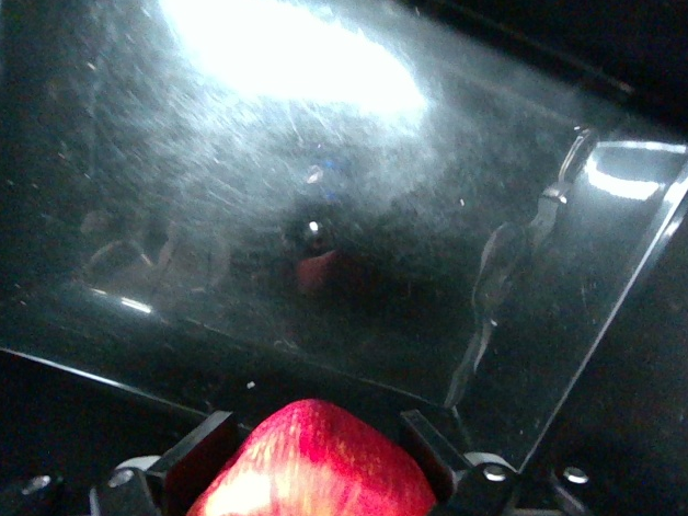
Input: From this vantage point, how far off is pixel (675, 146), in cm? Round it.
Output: 19 cm or so.
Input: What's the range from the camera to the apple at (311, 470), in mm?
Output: Looks like 107 mm.
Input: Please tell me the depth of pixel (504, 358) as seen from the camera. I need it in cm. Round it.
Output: Depth: 21 cm.
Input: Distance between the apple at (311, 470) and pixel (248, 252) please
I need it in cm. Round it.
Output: Best guess: 11 cm.
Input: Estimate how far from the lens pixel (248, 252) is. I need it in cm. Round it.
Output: Looks like 20 cm.
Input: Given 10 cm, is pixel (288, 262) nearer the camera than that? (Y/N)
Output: N
